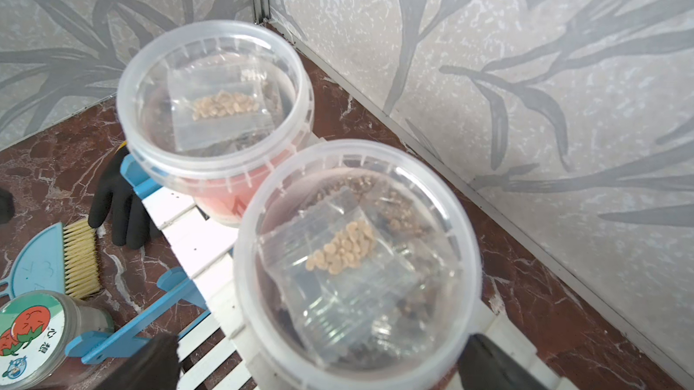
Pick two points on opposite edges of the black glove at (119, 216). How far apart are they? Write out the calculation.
Actual size ~ 12.2 cm
Opposite edges: (102, 172), (132, 248)
Apparent size = sqrt((132 - 102)**2 + (248 - 172)**2) = 82 px
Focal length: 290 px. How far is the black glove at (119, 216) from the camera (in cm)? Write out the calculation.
Depth = focal length * actual size / apparent size = 290 * 12.2 / 82 = 43.1 cm
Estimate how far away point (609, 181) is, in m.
0.358
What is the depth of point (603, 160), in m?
0.351
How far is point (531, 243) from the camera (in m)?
0.467
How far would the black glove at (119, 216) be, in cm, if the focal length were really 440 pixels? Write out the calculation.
Depth = focal length * actual size / apparent size = 440 * 12.2 / 82 = 65.5 cm
